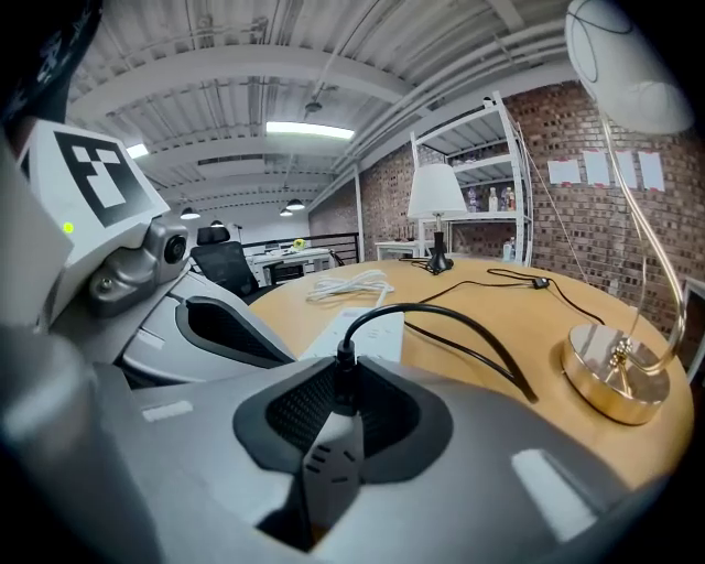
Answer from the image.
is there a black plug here Yes.
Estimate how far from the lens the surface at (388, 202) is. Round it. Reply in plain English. Somewhere near 2.5m.
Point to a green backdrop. I can't see the green backdrop here.
